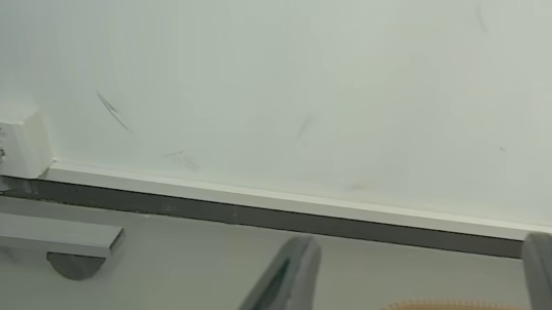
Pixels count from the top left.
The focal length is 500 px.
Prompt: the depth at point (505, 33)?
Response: Approx. 0.583 m

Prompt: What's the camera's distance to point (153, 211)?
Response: Approx. 0.846 m

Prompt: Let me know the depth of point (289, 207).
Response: Approx. 0.781 m

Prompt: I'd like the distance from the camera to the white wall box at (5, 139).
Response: Approx. 0.781 m

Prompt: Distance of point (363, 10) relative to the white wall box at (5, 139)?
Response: Approx. 0.511 m

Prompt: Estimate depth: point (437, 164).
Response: Approx. 0.698 m

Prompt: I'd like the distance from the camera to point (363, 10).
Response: Approx. 0.618 m

